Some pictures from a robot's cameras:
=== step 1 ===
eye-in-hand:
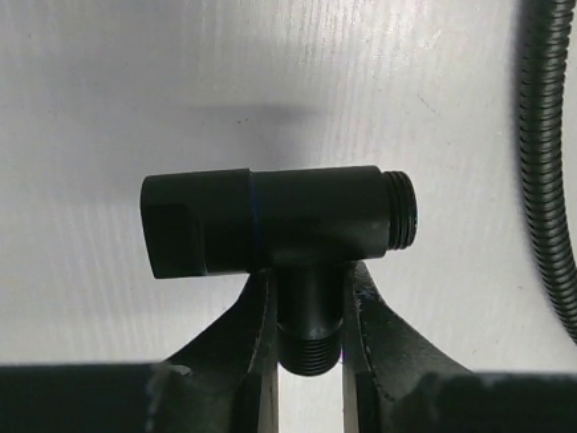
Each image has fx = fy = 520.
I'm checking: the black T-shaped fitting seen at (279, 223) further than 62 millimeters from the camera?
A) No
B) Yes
B) Yes
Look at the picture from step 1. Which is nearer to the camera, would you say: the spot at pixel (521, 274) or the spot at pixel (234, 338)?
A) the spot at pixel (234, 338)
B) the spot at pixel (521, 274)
A) the spot at pixel (234, 338)
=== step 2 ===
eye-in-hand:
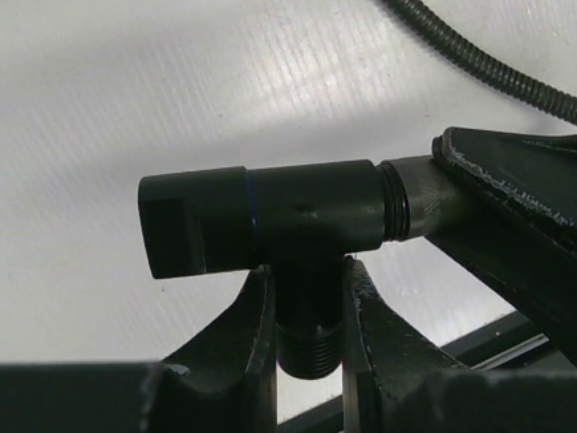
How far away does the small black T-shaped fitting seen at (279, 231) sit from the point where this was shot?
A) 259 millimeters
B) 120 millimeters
B) 120 millimeters
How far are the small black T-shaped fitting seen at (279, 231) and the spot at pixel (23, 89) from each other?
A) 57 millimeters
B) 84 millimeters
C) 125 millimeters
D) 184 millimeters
D) 184 millimeters
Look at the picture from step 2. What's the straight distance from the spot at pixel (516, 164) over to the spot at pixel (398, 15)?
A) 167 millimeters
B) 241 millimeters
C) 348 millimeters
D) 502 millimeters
A) 167 millimeters
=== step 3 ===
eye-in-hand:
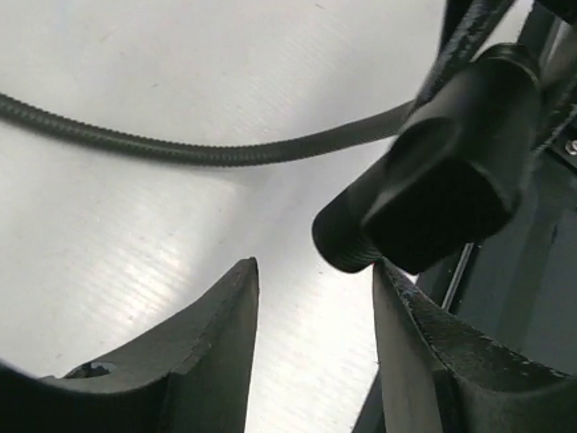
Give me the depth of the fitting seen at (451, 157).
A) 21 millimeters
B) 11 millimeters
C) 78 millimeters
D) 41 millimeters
C) 78 millimeters
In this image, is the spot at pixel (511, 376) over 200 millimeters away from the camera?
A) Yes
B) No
B) No
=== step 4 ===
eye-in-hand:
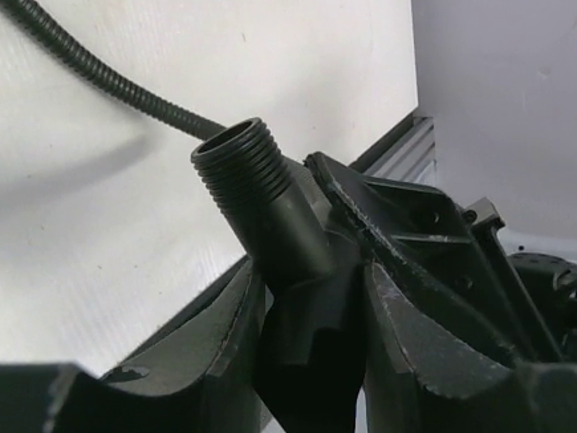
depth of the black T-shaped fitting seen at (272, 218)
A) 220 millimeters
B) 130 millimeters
B) 130 millimeters
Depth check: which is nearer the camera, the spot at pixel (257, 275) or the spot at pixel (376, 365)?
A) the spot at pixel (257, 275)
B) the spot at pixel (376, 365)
B) the spot at pixel (376, 365)
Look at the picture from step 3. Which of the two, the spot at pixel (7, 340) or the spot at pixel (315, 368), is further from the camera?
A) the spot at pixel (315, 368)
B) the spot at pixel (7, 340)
A) the spot at pixel (315, 368)
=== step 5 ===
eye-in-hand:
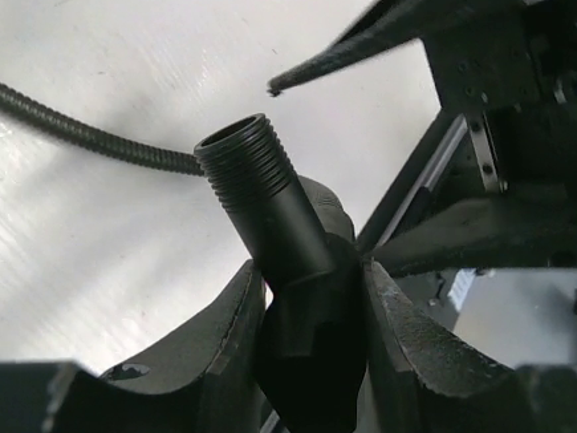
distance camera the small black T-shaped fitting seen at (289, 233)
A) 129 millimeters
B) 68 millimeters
A) 129 millimeters
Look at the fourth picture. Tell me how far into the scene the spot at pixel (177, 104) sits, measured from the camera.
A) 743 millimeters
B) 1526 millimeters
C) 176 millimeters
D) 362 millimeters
D) 362 millimeters
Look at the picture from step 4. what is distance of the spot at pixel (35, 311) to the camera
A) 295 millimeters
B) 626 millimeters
A) 295 millimeters
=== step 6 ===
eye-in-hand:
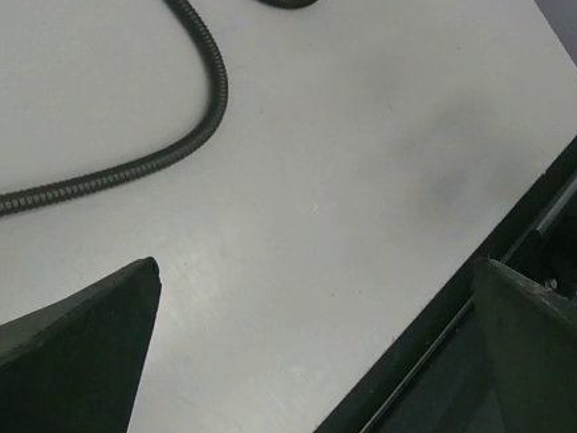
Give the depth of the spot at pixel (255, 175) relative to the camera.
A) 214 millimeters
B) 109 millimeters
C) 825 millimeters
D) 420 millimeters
D) 420 millimeters
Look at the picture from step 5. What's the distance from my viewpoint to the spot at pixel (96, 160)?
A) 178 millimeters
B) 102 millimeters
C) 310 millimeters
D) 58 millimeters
C) 310 millimeters
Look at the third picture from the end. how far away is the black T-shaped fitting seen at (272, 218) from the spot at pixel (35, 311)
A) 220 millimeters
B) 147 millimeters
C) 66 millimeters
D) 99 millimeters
A) 220 millimeters
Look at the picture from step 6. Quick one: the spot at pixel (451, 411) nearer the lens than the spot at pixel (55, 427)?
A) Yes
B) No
B) No
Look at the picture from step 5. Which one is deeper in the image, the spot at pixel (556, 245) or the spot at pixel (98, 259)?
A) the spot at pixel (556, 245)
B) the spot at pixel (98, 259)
B) the spot at pixel (98, 259)
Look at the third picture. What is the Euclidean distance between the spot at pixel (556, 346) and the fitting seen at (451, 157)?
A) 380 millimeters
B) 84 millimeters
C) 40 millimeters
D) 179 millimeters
A) 380 millimeters
